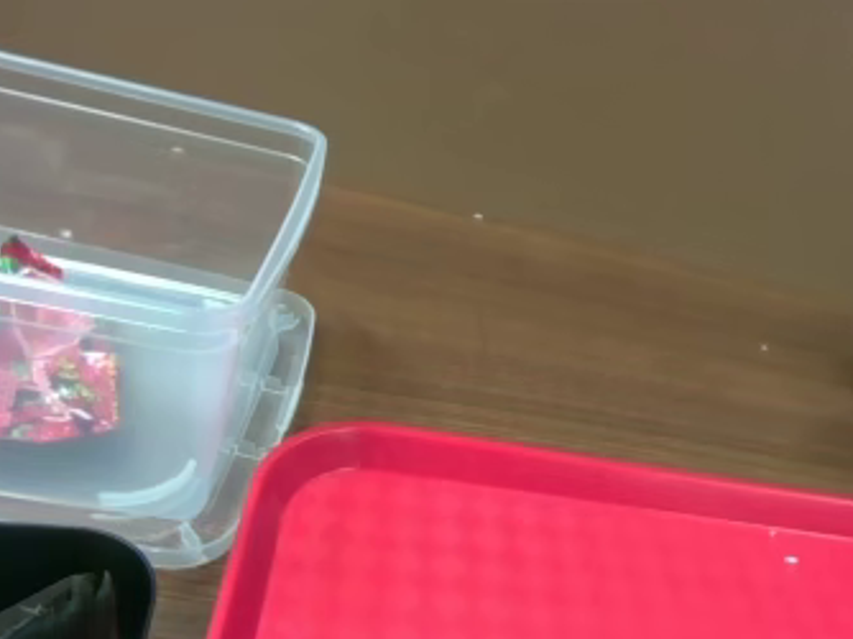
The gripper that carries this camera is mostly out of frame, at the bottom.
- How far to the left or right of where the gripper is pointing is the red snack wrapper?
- About 15cm left, I think.
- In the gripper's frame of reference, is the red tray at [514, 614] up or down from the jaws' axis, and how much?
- Shift 16cm down.
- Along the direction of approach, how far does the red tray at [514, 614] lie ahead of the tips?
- 16cm more.
